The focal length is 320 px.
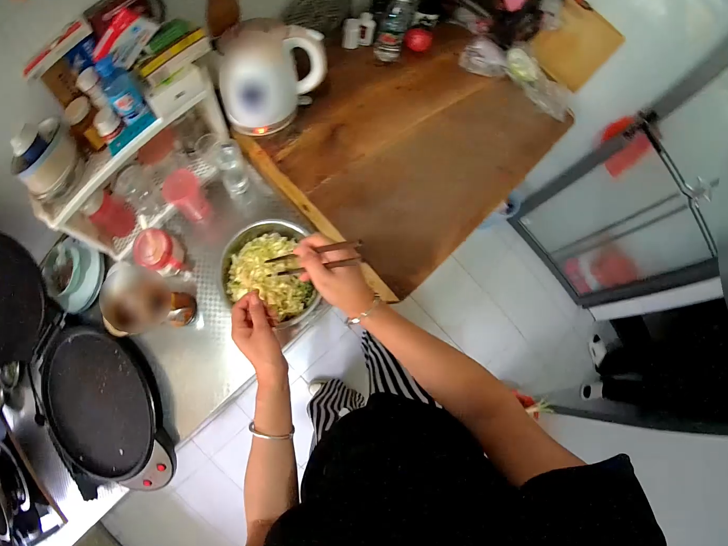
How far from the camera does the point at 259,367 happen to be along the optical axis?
39.6cm

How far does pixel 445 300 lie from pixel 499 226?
484 mm

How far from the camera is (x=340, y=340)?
130.4 cm

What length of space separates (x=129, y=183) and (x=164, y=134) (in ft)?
0.434

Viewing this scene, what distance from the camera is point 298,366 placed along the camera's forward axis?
1.280 meters

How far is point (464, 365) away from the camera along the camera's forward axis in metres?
0.371

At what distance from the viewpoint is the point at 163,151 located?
58.5 cm

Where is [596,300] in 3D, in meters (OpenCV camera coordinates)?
(1.290, 0.145, 1.453)

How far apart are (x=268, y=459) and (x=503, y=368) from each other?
1.465 m

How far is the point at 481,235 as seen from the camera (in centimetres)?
153.0

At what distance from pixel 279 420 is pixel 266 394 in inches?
1.57

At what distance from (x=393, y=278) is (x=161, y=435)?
1.884 feet

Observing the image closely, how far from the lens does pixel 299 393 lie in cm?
125.9

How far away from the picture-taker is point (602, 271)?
1.324 meters

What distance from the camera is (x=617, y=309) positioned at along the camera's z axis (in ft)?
4.606

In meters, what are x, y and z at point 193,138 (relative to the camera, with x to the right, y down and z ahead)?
(-0.381, -0.306, 0.611)

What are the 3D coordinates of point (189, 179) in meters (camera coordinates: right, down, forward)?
(-0.337, -0.184, 0.543)

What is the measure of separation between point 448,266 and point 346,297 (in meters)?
1.201
